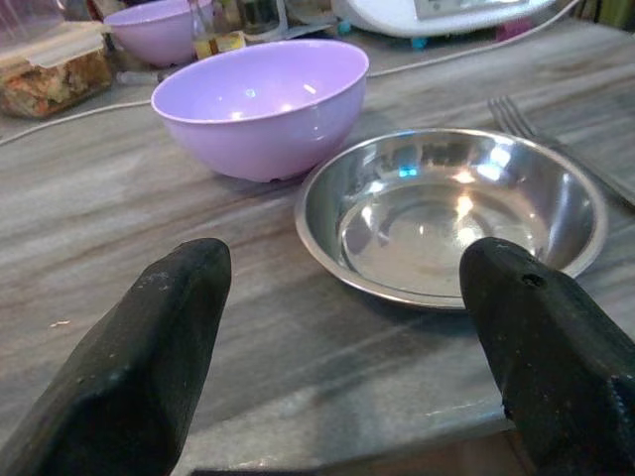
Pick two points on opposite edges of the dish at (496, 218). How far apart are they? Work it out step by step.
Actual span ~ 13.7 cm
Edge pixels: (295, 218), (608, 218)
Span in the image = 608 - 295 = 313 px
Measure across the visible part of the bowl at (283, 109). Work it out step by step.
Actual span ~ 11.5 cm
Edge pixels: (168, 126), (363, 98)
Span in the image = sqrt((363 - 168)**2 + (126 - 98)**2) = 197 px
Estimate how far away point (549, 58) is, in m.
0.385
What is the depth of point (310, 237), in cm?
18.3
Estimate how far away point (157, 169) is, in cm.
31.6
